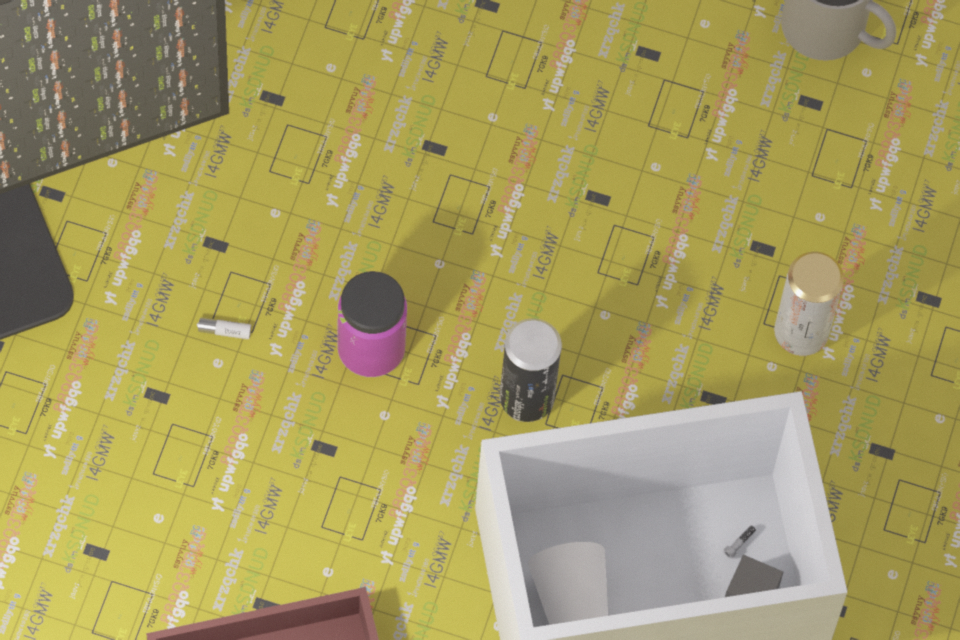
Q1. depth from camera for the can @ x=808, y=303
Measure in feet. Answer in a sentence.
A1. The range from the camera to the can @ x=808, y=303 is 13.2 ft.

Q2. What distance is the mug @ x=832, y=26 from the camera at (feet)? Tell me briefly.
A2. The mug @ x=832, y=26 appears at a camera distance of 13.8 ft.

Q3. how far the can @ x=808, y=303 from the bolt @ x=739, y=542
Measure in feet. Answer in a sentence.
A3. The distance of the can @ x=808, y=303 from the bolt @ x=739, y=542 is about 0.8 ft.

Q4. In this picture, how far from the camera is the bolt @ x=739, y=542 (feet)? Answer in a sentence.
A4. As far as I can tell, the bolt @ x=739, y=542 is 13.2 ft from the camera.

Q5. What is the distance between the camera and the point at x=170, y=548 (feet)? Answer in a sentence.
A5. The range from the camera to the point at x=170, y=548 is 13.2 ft.

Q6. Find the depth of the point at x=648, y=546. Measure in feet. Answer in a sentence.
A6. The point at x=648, y=546 lies at roughly 13.2 ft from the camera.

